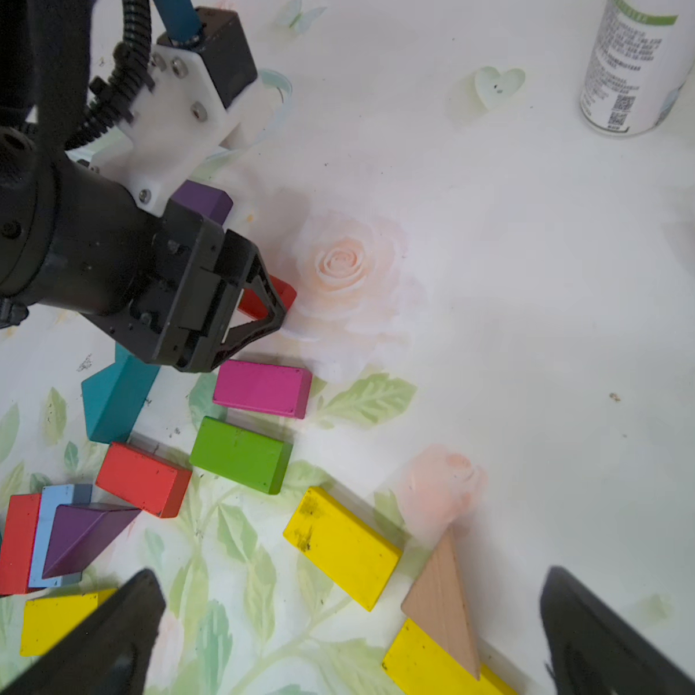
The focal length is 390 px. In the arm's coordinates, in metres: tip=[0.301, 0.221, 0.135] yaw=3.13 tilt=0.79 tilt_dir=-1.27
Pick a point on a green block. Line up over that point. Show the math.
Green block: at (239, 453)
Where the gripper would land: (419, 530)
Offset right in the image ≈ -0.104 m
Offset up in the image ≈ 0.038 m
Image right, in the arm's axes = (cos(yaw), sin(yaw)) = (cos(3.13), sin(3.13)) = (-1.000, 0.012)
Image up, in the arm's axes = (-sin(yaw), cos(yaw)) = (-0.012, -1.000)
Move = offset right * image right + offset up * image up = -0.104 * (-1.000, 0.012) + 0.038 * (-0.012, -1.000) = (0.104, -0.039) m
Goal = tip + move = (0.301, 0.221) + (0.104, -0.039) = (0.405, 0.182) m
Length of the move = sqrt(0.104^2 + (-0.039)^2) = 0.111 m
Lined up before moving (within 0.02 m)? 0.111 >= 0.02, so no
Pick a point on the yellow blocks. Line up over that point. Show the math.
Yellow blocks: at (342, 549)
Where the gripper would land: (419, 530)
Offset right in the image ≈ -0.038 m
Offset up in the image ≈ -0.008 m
Image right, in the arm's axes = (cos(yaw), sin(yaw)) = (cos(3.13), sin(3.13)) = (-1.000, 0.012)
Image up, in the arm's axes = (-sin(yaw), cos(yaw)) = (-0.012, -1.000)
Move = offset right * image right + offset up * image up = -0.038 * (-1.000, 0.012) + (-0.008) * (-0.012, -1.000) = (0.038, 0.008) m
Goal = tip + move = (0.301, 0.221) + (0.038, 0.008) = (0.339, 0.229) m
Length of the move = sqrt(0.038^2 + 0.008^2) = 0.039 m
Lined up before moving (within 0.02 m)? 0.039 >= 0.02, so no
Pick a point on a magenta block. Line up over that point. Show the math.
Magenta block: at (261, 389)
Where the gripper would land: (419, 530)
Offset right in the image ≈ -0.094 m
Offset up in the image ≈ 0.074 m
Image right, in the arm's axes = (cos(yaw), sin(yaw)) = (cos(3.13), sin(3.13)) = (-1.000, 0.012)
Image up, in the arm's axes = (-sin(yaw), cos(yaw)) = (-0.012, -1.000)
Move = offset right * image right + offset up * image up = -0.094 * (-1.000, 0.012) + 0.074 * (-0.012, -1.000) = (0.093, -0.075) m
Goal = tip + move = (0.301, 0.221) + (0.093, -0.075) = (0.394, 0.146) m
Length of the move = sqrt(0.093^2 + (-0.075)^2) = 0.119 m
Lined up before moving (within 0.02 m)? 0.119 >= 0.02, so no
